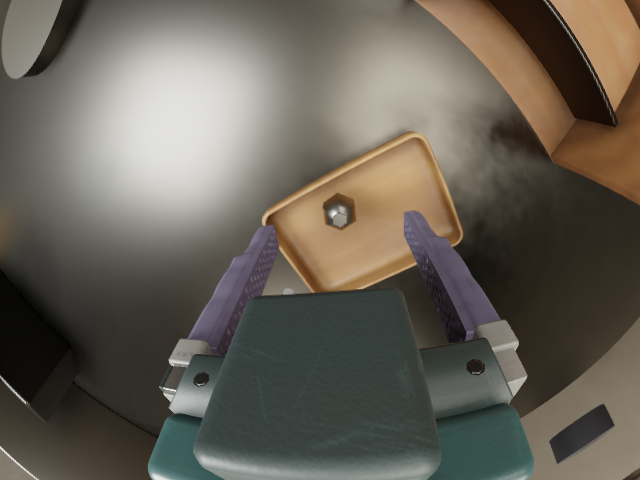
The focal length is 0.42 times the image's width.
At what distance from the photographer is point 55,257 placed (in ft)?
0.90

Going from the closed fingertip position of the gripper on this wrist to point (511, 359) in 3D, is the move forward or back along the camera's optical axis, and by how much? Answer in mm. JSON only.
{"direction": "back", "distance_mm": 110}

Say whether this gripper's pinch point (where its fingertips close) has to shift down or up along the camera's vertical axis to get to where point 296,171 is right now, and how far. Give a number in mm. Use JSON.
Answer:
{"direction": "up", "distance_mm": 47}

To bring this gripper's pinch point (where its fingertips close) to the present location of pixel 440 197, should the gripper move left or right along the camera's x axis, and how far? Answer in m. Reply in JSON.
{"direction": "right", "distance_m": 0.086}

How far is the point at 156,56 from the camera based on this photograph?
6.29 inches

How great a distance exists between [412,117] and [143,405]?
2.581ft

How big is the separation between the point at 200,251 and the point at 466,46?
29.7 centimetres

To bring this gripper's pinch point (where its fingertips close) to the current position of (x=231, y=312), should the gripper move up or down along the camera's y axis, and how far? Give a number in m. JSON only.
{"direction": "down", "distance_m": 0.034}

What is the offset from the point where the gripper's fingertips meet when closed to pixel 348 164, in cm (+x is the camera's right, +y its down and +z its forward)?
(0.8, -4.8, 1.8)

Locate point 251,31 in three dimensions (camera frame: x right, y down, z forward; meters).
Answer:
(-0.051, -0.156, 0.154)

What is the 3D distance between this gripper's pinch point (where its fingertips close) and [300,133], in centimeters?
8.2

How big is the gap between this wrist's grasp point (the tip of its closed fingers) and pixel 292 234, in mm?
70

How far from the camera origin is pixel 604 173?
4.46 inches

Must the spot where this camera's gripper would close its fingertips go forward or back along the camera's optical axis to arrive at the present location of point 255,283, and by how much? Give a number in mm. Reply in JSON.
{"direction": "back", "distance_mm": 44}

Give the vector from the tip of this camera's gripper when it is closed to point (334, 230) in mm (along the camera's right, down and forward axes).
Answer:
(0, -1, 56)

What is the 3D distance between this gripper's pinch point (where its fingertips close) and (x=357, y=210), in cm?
5.2

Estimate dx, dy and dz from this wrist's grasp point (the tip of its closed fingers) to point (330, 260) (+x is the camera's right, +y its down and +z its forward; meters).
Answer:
(-0.003, 0.025, 0.070)

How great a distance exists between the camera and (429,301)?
25.8 cm

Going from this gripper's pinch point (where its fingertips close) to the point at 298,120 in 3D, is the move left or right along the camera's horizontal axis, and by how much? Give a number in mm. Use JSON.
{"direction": "left", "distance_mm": 29}

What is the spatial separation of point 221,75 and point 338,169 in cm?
11.9
